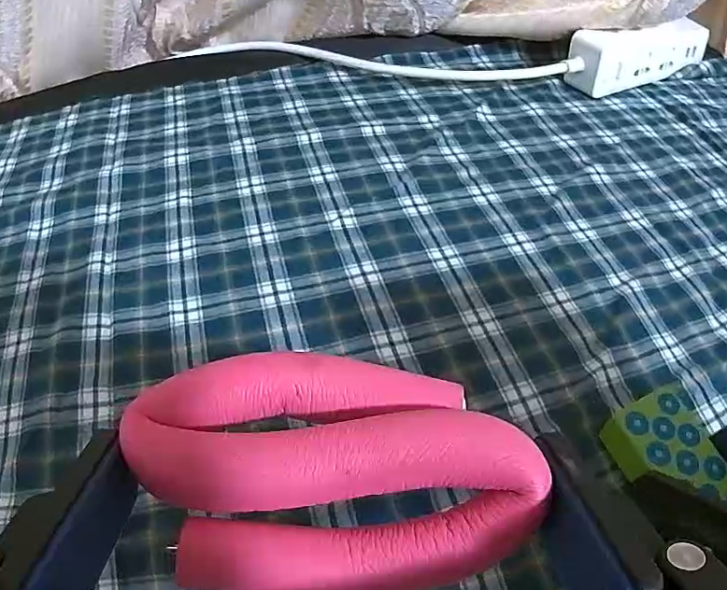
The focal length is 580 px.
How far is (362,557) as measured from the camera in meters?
0.09

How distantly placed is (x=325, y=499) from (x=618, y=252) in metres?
0.22

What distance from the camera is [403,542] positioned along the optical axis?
0.10 m

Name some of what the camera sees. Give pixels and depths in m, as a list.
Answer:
- white power strip [640,59]: 0.384 m
- pink foam tube [341,493]: 0.101 m
- blue plaid cloth [234,227]: 0.268 m

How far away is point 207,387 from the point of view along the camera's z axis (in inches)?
4.35

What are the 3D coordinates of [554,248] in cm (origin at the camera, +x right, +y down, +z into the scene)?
(9.1, -2.2, 26.4)

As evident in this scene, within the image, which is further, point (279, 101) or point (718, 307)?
point (279, 101)

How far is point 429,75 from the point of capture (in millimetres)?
369

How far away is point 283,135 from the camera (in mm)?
323

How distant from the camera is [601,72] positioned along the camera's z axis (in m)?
0.37

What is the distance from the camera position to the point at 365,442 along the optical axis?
102 millimetres

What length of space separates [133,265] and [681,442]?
23.7cm

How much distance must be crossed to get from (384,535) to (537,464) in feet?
0.10

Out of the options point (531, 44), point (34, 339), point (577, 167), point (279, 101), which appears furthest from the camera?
point (531, 44)

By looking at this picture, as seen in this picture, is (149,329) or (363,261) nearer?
(149,329)

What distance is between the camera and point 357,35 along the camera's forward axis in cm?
41.7

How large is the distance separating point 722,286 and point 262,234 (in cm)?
23.0

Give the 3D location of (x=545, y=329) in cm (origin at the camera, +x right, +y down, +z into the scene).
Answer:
(7.5, 1.4, 22.9)
